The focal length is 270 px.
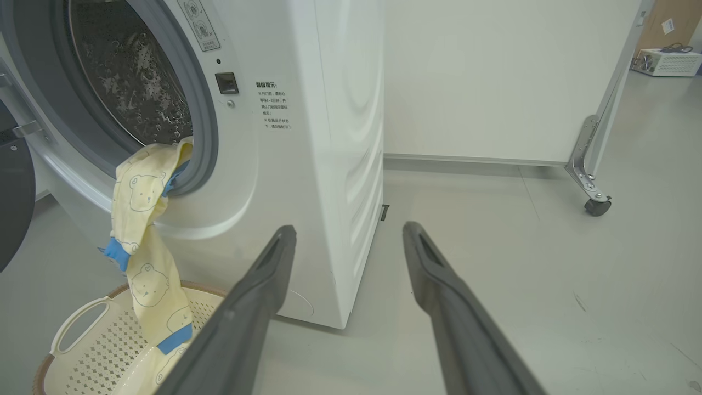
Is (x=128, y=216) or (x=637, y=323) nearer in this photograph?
(x=128, y=216)

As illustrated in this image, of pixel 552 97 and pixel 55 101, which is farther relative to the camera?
pixel 552 97

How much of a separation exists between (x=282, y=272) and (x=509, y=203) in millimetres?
845

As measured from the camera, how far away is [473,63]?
2.313ft

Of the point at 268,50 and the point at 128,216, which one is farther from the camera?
the point at 128,216

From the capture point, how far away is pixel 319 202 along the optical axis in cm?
32.5

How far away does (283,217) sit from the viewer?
356 millimetres

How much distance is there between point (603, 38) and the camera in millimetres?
633

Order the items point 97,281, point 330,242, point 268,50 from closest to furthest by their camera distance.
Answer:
point 268,50 < point 330,242 < point 97,281

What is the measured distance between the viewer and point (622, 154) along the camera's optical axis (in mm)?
920

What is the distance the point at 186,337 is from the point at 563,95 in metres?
1.056

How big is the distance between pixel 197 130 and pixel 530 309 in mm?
662

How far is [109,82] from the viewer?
477 mm

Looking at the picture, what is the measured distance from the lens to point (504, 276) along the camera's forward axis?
59.7cm

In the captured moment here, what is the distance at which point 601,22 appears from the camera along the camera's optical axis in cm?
61.5

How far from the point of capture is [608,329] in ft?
1.600

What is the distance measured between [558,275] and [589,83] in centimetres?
51.9

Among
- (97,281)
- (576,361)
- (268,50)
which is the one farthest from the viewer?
(97,281)

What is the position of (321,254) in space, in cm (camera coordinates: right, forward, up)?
(-4.0, 38.1, -8.1)

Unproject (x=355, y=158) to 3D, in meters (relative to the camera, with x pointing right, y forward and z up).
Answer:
(0.010, 0.448, 0.064)

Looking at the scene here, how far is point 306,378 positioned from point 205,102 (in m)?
0.467

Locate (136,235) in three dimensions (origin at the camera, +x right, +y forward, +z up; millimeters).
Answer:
(-310, 387, -56)

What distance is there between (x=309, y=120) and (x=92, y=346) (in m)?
0.545
